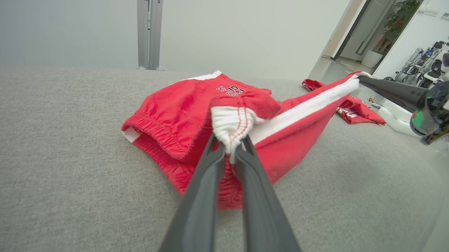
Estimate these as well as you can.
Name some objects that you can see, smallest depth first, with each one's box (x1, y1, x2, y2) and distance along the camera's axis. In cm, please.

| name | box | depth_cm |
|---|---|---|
| red folded garment | [302, 79, 386, 125] | 45.0 |
| green potted plant | [362, 0, 422, 68] | 372.0 |
| white plant pot | [362, 50, 383, 68] | 436.0 |

